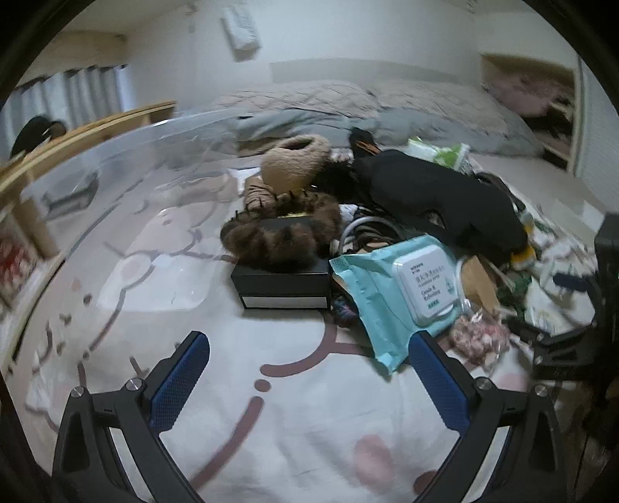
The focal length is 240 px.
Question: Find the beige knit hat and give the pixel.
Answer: (296,165)

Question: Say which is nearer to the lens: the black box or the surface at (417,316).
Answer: surface at (417,316)

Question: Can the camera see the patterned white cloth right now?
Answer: yes

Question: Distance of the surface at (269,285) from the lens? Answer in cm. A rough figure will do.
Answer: 22

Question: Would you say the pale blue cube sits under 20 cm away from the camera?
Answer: no pale blue cube in this image

